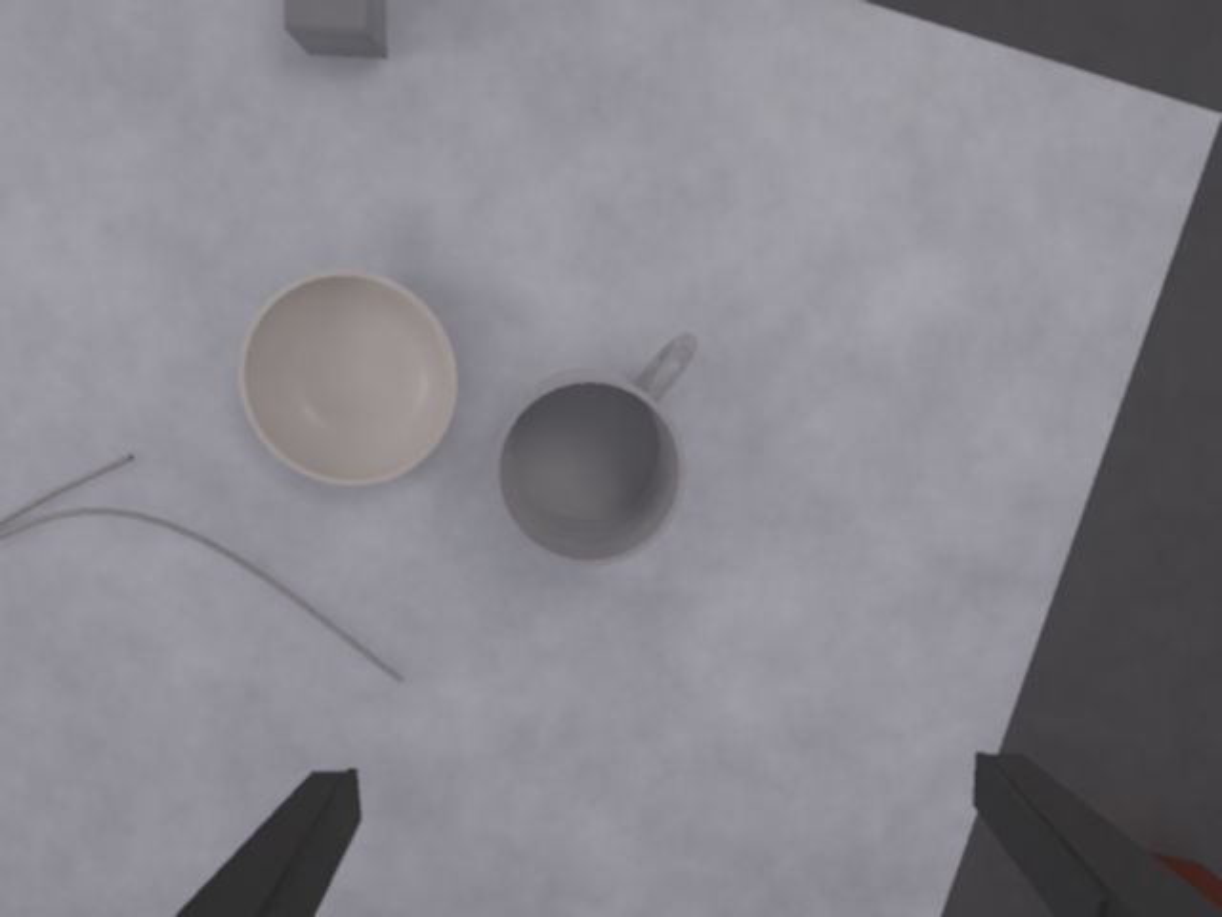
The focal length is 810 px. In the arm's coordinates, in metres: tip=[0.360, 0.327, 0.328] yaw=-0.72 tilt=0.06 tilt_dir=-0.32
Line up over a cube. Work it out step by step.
Cube: pixel (338, 27)
Where the gripper would land: (597, 470)
Offset right in the picture ≈ -0.112 m
Offset up in the picture ≈ 0.216 m
Picture right, in the arm's axes = (cos(yaw), sin(yaw)) = (cos(-0.72), sin(-0.72)) = (0.752, -0.659)
Picture up, in the arm's axes = (-sin(yaw), cos(yaw)) = (0.659, 0.752)
Move = offset right × picture right + offset up × picture up = -0.112 × (0.752, -0.659) + 0.216 × (0.659, 0.752) = (0.058, 0.236) m
Target = tip + move = (0.360, 0.327) + (0.058, 0.236) = (0.418, 0.563) m
Distance to move = √(0.058² + 0.236²) = 0.243 m
Lined up before the move (within 0.02 m)? 0.243 ≥ 0.02, so no
